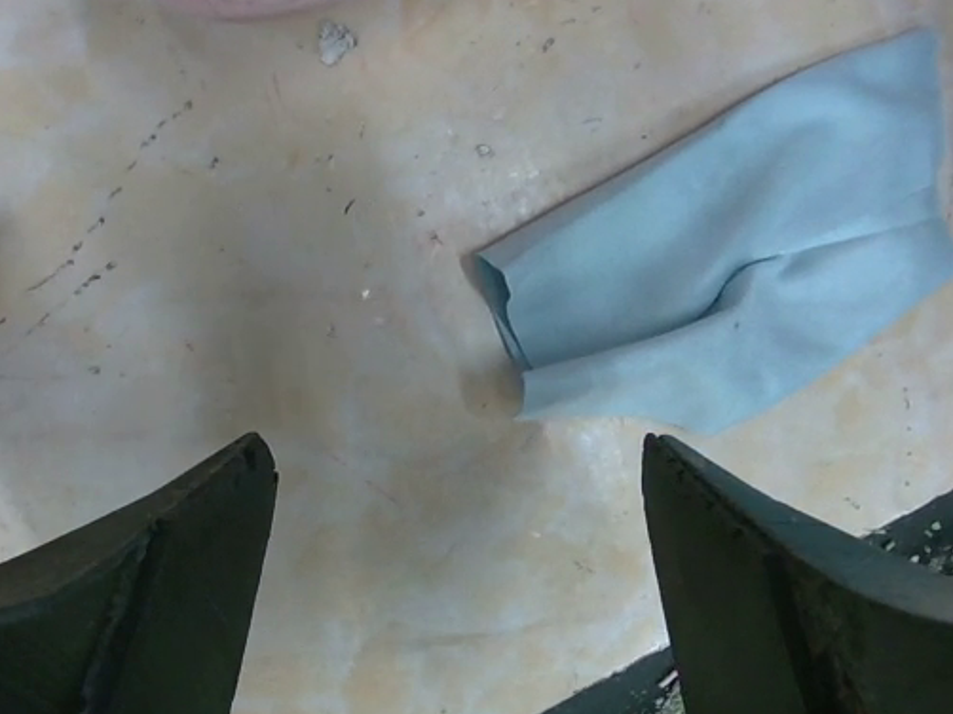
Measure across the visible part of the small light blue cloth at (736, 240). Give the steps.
Real span ≈ 7.1 cm
Endpoints: (681, 142), (815, 378)
Apparent span = √((815 − 681)² + (378 − 142)²) = 271 px
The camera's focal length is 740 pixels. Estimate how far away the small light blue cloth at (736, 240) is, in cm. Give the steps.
Distance = focal length × real span / apparent span = 740 × 7.1 / 271 = 19.4 cm
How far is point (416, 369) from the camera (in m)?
0.17
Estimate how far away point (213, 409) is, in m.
0.16
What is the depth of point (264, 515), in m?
0.14
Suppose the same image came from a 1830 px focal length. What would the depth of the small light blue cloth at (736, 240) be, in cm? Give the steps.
Distance = focal length × real span / apparent span = 1830 × 7.1 / 271 = 47.9 cm
